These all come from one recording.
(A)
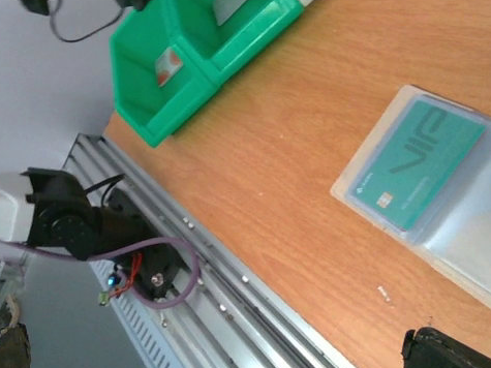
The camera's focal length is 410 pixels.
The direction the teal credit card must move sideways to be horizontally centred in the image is left.
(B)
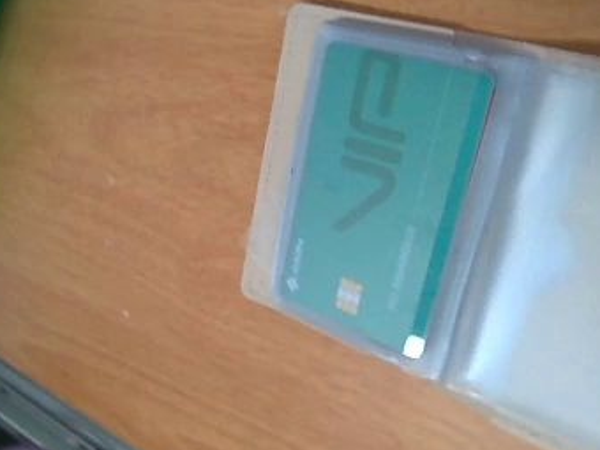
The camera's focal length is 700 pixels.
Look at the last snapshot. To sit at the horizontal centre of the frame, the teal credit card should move left.
